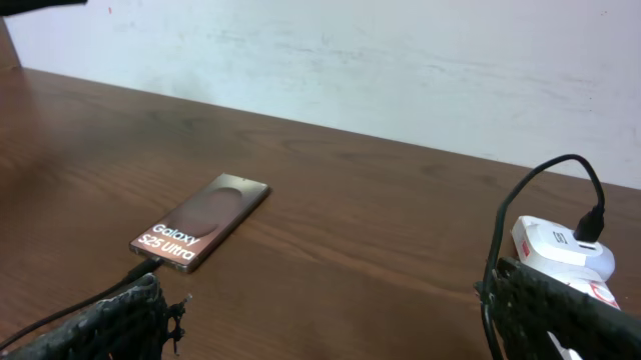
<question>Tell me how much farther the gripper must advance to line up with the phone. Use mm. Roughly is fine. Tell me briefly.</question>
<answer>Around 214 mm forward.</answer>
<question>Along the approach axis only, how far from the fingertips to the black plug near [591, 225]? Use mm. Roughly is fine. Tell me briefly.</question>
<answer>Estimated 176 mm.</answer>
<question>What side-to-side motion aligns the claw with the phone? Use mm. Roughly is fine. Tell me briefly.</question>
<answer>My estimate is 139 mm to the left.</answer>
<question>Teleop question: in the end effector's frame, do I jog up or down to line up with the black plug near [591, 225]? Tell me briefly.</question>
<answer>It's down.</answer>
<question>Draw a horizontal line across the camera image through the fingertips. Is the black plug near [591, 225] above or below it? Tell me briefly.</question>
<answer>In the camera image, the black plug near [591, 225] is above the fingertips.</answer>
